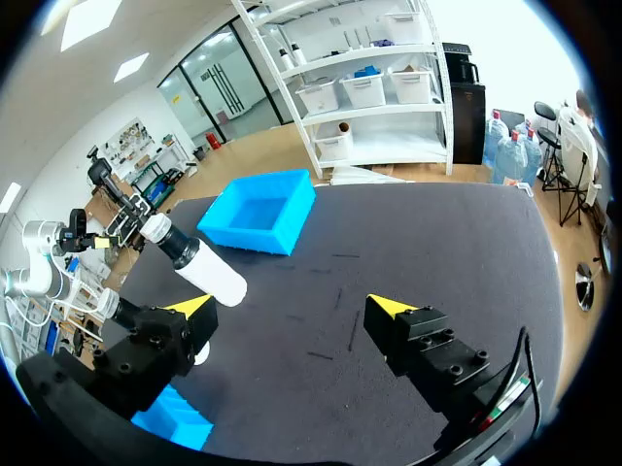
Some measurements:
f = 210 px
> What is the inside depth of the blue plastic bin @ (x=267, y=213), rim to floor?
~7.1 cm.
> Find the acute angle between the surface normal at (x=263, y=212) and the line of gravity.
~1°.
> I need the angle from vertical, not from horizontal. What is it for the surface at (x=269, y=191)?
~6°.
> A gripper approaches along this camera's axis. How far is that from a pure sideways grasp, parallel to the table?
~46°.
